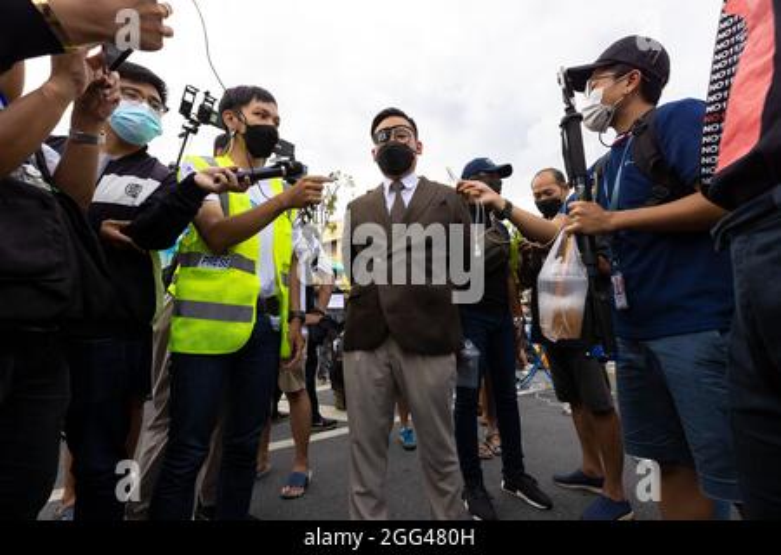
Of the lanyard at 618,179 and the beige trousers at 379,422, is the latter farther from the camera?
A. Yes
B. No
A
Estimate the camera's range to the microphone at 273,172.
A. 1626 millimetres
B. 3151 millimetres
A
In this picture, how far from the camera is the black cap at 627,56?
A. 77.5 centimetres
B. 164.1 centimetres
B
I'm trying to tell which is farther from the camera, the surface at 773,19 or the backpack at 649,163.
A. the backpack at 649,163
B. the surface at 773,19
A
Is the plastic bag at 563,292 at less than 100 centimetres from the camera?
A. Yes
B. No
B
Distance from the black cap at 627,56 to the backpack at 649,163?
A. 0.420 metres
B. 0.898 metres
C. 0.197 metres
A
